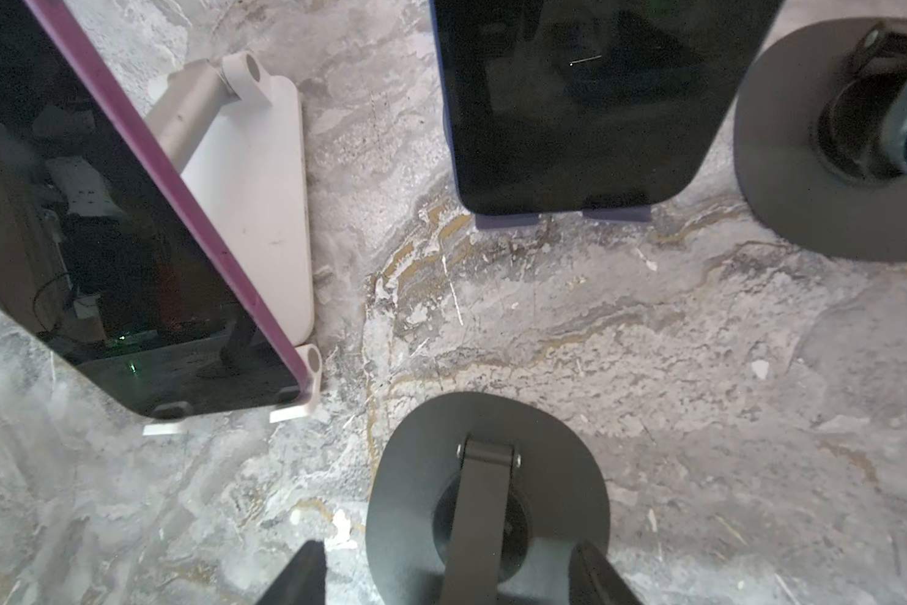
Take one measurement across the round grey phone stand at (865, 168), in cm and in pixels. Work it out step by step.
True span: about 8.4 cm
Edge pixels: (804, 27), (905, 260)
Span in pixels = sqrt((905 - 804)^2 + (260 - 27)^2) = 254 px
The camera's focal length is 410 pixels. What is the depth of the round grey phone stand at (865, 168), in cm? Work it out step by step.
Depth = focal length * true span / span in pixels = 410 * 8.4 / 254 = 13.6 cm
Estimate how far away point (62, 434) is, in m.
0.181
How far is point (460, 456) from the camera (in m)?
0.142
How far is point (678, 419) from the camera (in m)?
0.138
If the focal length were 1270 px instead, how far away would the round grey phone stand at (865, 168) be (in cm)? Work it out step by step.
Depth = focal length * true span / span in pixels = 1270 * 8.4 / 254 = 42.0 cm
